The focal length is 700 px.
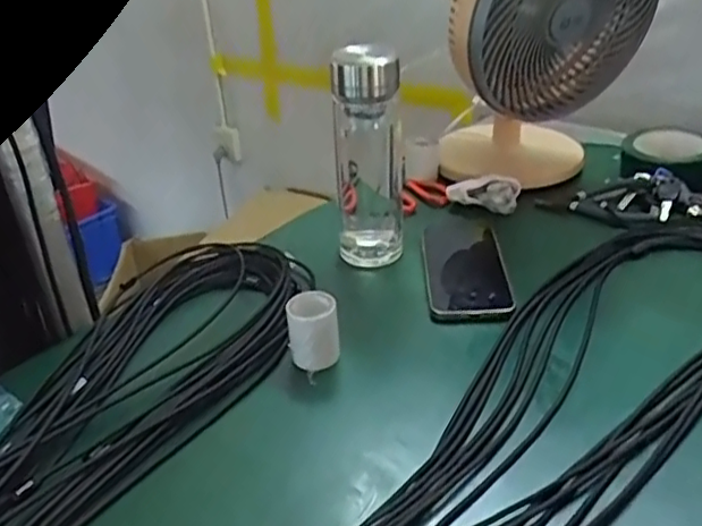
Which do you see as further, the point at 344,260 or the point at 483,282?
the point at 344,260

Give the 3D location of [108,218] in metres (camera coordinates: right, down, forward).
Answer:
(-0.781, -0.144, 2.261)

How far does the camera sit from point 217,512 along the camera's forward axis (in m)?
0.457

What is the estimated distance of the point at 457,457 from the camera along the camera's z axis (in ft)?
1.586

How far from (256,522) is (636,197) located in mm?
548

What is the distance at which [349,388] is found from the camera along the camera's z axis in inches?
21.65

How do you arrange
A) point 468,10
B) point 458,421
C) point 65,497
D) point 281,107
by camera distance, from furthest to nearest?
point 281,107 > point 468,10 > point 458,421 > point 65,497

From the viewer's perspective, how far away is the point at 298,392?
0.546 m

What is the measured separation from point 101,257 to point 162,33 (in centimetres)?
79.1

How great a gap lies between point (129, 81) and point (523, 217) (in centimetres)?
148.3

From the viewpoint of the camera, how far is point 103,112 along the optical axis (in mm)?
2032

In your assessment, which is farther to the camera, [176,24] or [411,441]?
[176,24]

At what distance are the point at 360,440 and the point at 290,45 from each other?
1.283 meters

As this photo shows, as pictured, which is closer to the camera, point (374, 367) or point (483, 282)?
point (374, 367)

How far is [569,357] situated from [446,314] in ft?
0.359

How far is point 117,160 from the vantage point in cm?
208.8

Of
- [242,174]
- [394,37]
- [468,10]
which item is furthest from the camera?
[242,174]

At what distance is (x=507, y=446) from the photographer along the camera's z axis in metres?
0.489

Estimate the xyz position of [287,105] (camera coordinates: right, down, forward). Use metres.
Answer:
(-0.151, -0.374, 1.675)

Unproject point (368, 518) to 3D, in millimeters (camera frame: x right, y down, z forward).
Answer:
(10, 158, 434)

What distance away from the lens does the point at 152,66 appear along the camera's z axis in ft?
6.211

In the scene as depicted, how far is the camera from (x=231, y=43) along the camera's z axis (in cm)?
172.8

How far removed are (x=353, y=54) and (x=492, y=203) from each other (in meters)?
0.242
